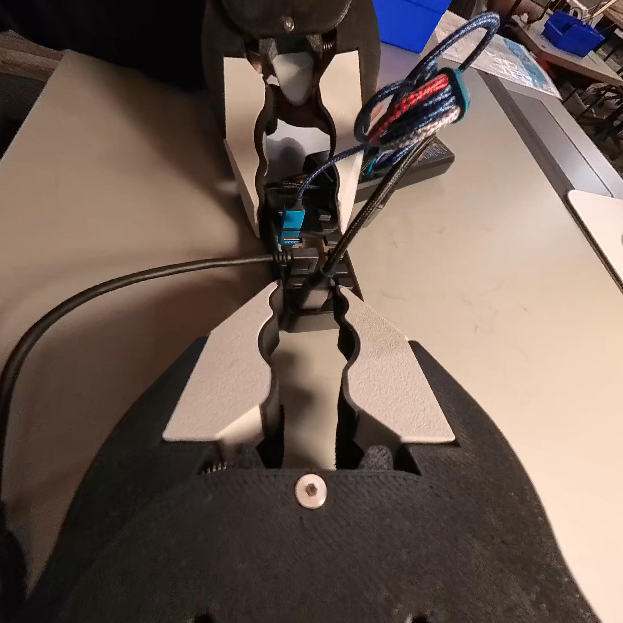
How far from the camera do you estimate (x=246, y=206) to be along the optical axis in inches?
7.36

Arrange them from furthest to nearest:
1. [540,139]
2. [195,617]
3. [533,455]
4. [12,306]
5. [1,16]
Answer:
1. [540,139]
2. [1,16]
3. [533,455]
4. [12,306]
5. [195,617]

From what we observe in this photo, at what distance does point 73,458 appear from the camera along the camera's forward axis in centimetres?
12.1

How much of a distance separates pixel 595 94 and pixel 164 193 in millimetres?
5565

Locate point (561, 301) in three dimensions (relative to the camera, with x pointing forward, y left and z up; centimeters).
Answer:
(25.9, -24.7, 1.0)

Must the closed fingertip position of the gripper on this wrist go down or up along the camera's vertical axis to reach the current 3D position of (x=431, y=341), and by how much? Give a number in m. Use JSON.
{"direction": "down", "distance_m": 0.036}

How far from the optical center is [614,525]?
0.566 feet

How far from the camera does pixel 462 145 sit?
1.134 ft

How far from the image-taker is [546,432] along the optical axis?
0.190 m

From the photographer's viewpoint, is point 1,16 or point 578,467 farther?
point 1,16

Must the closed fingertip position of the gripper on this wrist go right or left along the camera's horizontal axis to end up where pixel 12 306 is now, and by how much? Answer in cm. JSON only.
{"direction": "left", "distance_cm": 16.0}

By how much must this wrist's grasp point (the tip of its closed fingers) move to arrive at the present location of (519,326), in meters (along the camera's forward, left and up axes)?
(0.076, -0.185, -0.027)

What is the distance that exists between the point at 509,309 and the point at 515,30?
2.415 m

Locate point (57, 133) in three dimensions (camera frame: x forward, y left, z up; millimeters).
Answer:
(195, 190, 133)

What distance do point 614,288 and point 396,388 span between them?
0.379m

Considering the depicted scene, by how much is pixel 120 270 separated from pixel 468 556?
20.1cm

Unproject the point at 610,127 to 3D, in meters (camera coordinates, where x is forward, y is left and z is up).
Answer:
(3.002, -3.434, 2.115)

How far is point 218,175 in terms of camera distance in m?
0.218

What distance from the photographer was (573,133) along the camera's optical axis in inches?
18.26

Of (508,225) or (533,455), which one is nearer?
(533,455)

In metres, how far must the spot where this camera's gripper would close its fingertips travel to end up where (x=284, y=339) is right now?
0.040

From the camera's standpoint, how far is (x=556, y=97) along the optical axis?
52.6 cm

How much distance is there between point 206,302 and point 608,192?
0.590 m

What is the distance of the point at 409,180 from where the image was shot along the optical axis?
0.857ft

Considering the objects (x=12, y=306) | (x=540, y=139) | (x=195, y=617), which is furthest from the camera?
(x=540, y=139)

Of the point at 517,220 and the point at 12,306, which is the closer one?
the point at 12,306

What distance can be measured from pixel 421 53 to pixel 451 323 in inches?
19.91
